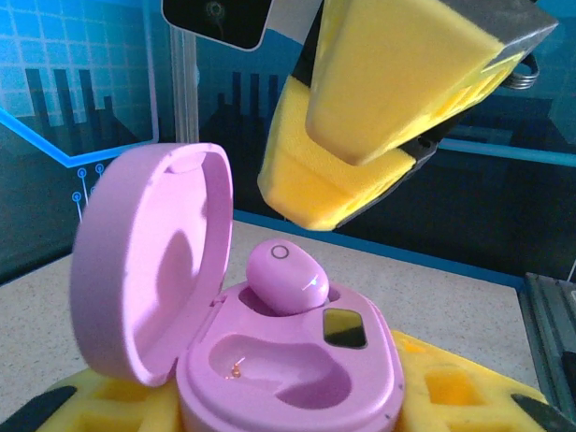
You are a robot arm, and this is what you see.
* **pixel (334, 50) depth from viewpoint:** 3 inches
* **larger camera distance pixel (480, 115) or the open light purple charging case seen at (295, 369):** pixel (480, 115)
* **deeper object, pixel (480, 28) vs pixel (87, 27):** pixel (87, 27)
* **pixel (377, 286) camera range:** 23 inches
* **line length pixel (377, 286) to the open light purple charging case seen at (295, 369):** 21 inches
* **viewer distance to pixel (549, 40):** 21 inches
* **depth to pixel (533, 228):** 24 inches
